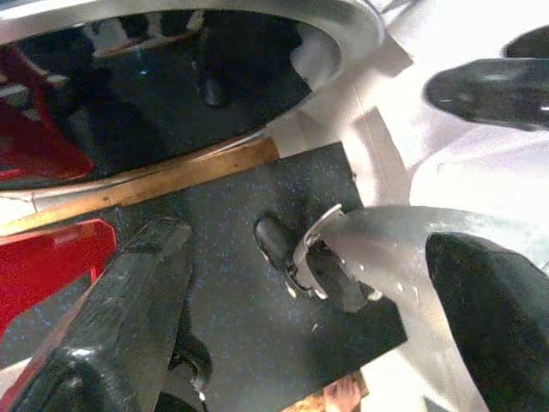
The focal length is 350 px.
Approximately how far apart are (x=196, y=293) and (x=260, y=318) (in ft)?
0.447

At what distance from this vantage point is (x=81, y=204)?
65.0 cm

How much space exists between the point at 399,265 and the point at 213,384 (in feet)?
1.796

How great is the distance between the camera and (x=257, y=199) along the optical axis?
694 millimetres

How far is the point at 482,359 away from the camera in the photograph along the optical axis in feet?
0.242

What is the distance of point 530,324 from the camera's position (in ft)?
0.204

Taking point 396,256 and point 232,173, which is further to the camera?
point 232,173

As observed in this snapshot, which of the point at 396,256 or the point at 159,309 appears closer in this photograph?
the point at 159,309

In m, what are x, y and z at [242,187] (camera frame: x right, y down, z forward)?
(-0.076, -0.038, 0.687)

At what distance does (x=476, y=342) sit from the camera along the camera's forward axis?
7.6 centimetres

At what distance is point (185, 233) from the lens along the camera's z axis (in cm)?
9.2

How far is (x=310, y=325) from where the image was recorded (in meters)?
0.713

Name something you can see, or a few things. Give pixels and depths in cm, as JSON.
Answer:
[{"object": "dark floor mat", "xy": [224, 293], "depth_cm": 67.2}]

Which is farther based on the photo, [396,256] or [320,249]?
[320,249]

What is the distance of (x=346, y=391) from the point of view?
29.04 inches

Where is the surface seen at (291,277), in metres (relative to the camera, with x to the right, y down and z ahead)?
(0.016, 0.113, 0.552)

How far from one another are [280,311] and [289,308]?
0.018 m

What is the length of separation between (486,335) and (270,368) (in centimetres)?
68.8
